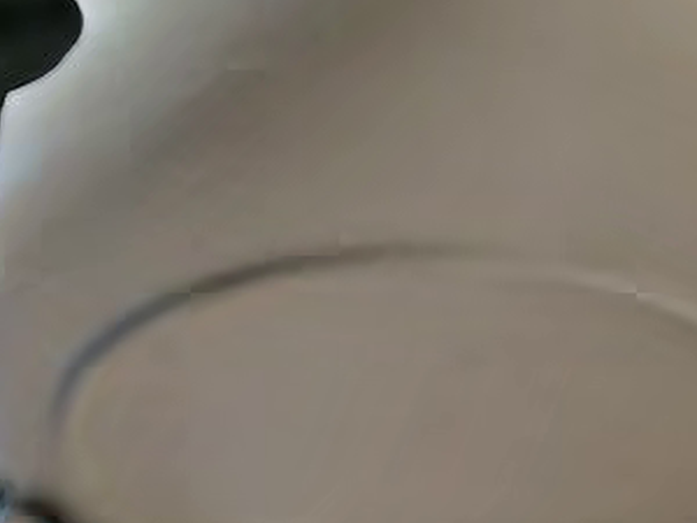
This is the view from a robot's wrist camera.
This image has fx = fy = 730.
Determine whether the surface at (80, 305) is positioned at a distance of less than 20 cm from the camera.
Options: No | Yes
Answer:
Yes
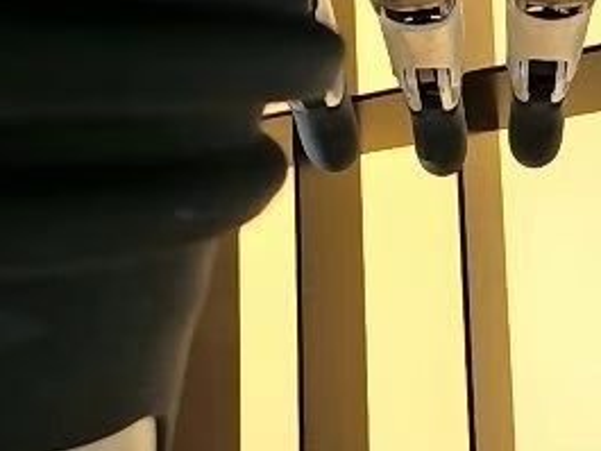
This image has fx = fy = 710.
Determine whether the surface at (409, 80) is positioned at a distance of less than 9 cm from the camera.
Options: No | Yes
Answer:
No
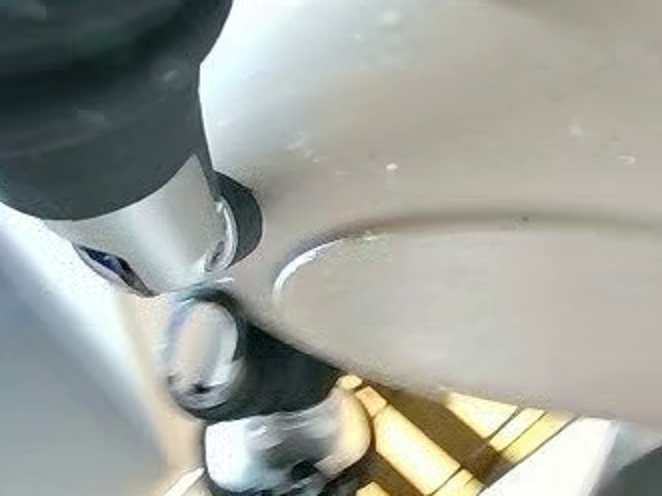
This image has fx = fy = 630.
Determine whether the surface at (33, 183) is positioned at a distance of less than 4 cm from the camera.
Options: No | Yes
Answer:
No
